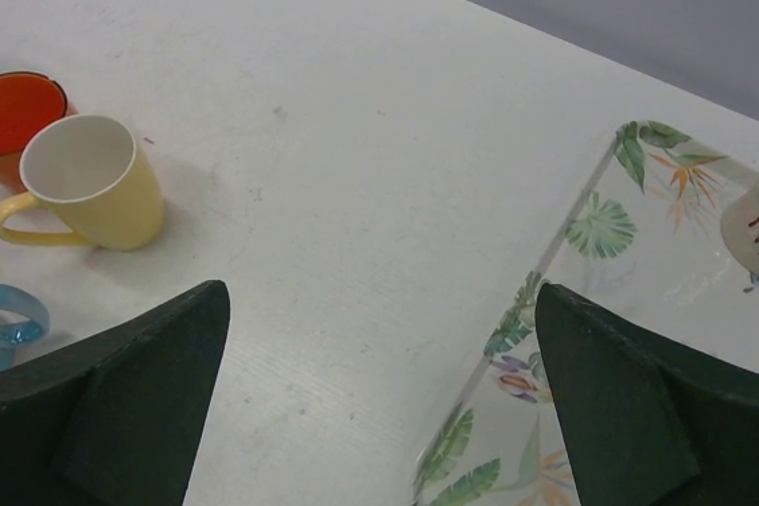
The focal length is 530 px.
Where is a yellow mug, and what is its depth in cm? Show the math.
Position in the image: (86, 171)
Opposite edges: (75, 244), (81, 114)
Size in the image = sqrt((81 - 75)**2 + (244 - 114)**2) = 130 px
Real size ~ 10.6 cm
Distance = focal length * real size / size in the image = 530 * 10.6 / 130 = 43.2 cm
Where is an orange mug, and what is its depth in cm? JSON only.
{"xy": [11, 106], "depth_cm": 45.3}
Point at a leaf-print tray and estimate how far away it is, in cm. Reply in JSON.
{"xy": [639, 248], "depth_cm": 47.9}
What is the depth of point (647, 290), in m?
0.46
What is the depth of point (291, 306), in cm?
44.2
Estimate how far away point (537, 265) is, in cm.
46.9
